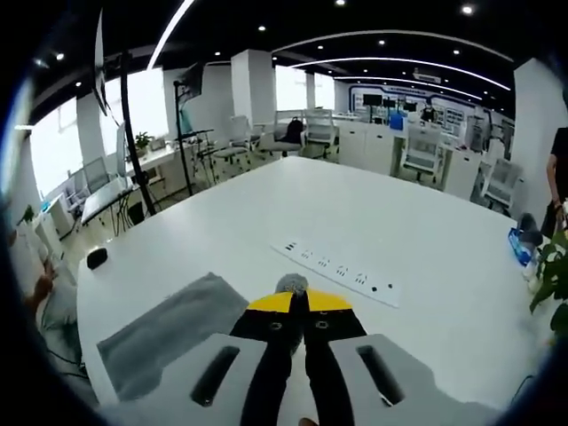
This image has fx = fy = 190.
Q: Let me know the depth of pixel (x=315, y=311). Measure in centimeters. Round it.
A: About 8 cm.
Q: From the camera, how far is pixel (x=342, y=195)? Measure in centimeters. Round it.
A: About 61 cm.
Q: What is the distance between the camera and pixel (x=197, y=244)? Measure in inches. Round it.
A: I'd estimate 17 in.
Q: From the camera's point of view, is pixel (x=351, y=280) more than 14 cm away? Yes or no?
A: yes
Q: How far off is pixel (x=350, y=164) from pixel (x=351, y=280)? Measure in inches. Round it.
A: approx 99 in
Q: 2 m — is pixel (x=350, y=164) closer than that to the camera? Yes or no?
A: no
